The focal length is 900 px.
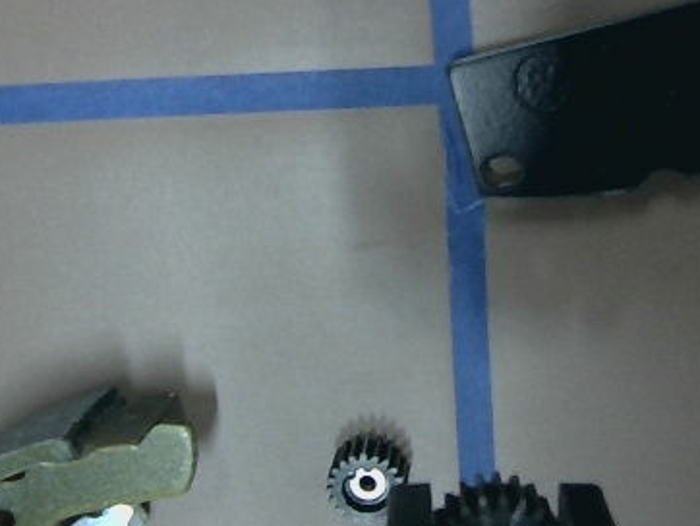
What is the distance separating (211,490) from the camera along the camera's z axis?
0.260m

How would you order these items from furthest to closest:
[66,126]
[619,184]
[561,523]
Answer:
1. [66,126]
2. [619,184]
3. [561,523]

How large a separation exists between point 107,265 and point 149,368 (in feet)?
0.100

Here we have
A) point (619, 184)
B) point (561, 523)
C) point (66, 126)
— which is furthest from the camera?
point (66, 126)

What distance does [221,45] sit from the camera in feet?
0.743

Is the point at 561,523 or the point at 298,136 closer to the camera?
the point at 561,523

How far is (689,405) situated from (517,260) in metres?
0.061

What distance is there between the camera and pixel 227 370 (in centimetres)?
25.0

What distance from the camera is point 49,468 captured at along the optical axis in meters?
0.238

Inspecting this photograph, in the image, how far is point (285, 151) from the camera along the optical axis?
0.232 m

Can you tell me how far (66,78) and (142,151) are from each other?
0.026 meters

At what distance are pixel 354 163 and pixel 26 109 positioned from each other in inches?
3.37

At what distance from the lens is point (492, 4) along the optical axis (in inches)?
8.49

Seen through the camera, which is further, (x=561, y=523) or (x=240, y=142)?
(x=240, y=142)

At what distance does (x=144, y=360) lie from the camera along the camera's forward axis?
25.2 centimetres

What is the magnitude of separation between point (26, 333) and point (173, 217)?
54 mm

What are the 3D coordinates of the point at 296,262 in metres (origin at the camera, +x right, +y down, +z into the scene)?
(-0.014, 0.000, 0.239)

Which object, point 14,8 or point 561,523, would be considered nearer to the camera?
point 561,523

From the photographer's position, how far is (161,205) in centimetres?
23.9

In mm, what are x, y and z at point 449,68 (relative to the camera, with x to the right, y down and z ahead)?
(24, -47, 212)

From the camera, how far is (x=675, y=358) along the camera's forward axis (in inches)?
9.18

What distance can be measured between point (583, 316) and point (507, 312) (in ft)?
0.065

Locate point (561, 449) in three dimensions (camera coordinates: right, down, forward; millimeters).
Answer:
(58, 51, 244)
